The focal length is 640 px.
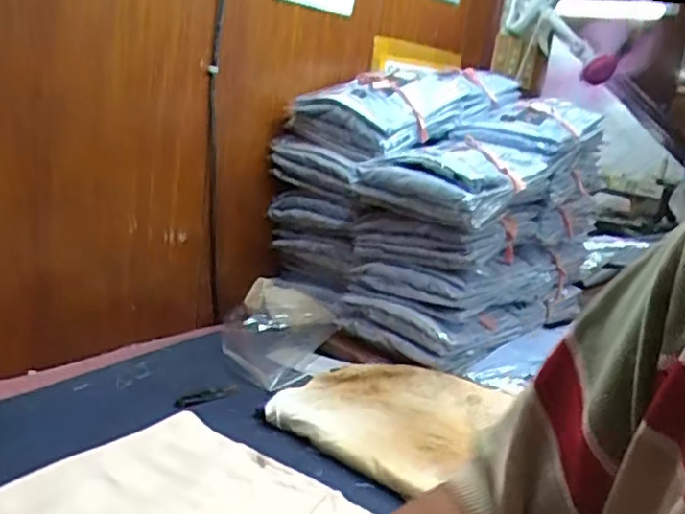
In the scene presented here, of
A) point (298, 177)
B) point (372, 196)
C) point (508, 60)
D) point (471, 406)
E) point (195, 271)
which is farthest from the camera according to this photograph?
point (508, 60)

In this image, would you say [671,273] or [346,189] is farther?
[346,189]

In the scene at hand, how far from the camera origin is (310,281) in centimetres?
119.0

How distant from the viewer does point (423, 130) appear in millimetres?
1131

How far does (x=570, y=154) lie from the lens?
1.166 meters

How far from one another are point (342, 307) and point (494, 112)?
54.2 centimetres

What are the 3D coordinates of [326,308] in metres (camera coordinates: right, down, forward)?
(-0.028, 0.091, 1.136)

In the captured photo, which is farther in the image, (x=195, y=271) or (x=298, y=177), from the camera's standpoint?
(x=195, y=271)

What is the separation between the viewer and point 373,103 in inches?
43.93

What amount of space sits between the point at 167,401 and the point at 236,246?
1.749 feet

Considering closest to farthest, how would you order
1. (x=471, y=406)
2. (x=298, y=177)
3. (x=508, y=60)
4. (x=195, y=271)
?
(x=471, y=406) < (x=298, y=177) < (x=195, y=271) < (x=508, y=60)

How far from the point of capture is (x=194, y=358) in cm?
101.0

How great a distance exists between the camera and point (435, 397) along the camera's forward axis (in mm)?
896

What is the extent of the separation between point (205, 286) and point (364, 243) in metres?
0.449

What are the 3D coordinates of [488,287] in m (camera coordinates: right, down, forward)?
(0.229, 0.047, 1.001)

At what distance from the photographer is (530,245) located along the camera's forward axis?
3.735ft

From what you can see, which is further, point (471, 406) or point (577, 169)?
point (577, 169)

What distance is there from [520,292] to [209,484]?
645 mm

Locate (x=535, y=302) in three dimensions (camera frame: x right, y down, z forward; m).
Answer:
(0.362, 0.085, 1.198)

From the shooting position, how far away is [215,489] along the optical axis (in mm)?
684

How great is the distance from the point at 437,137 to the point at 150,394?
65.5 centimetres

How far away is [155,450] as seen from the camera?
73.8 cm

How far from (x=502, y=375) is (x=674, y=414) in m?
0.760
